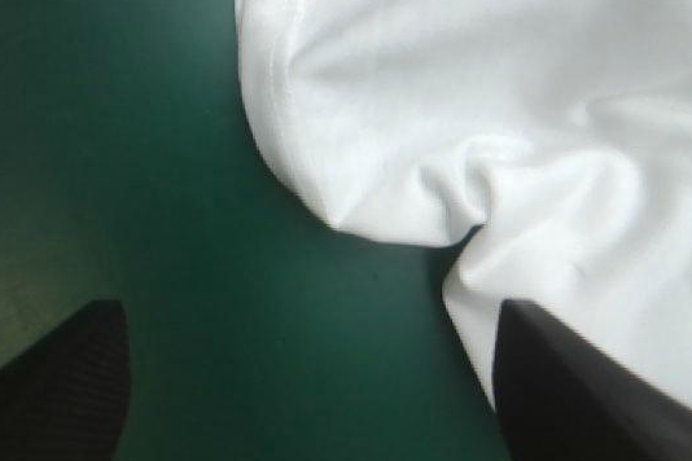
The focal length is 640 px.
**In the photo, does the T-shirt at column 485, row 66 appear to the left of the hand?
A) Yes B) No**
B

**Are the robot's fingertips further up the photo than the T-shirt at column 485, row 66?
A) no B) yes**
A

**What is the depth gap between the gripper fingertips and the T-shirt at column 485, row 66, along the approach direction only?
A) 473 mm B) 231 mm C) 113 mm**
C

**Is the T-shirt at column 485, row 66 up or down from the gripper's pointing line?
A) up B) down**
A

